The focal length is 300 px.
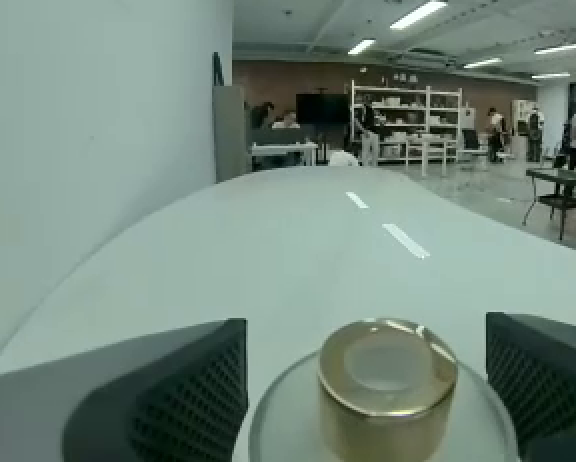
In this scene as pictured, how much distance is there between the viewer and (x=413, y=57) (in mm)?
4125

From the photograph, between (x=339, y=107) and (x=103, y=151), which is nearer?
(x=103, y=151)

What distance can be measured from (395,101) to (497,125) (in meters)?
1.867

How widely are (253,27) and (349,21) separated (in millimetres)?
1527

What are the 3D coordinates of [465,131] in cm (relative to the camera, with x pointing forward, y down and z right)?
(438.1, -170.8, 302.0)

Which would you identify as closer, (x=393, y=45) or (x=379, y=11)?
(x=379, y=11)

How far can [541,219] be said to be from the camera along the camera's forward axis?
9.033 ft

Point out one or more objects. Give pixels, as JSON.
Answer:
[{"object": "gold-capped small container", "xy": [381, 453]}]

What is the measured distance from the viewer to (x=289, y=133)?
13.288 feet

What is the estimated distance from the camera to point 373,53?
14.051 ft

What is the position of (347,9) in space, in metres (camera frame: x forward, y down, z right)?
(3.356, -2.999, 0.650)

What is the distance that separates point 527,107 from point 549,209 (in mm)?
2152

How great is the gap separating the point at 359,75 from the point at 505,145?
2.909 metres

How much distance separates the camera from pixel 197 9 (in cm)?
81.3

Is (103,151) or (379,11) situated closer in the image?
(103,151)

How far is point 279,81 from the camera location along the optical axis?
4.664 meters

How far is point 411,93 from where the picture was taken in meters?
4.327

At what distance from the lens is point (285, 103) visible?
189.06 inches
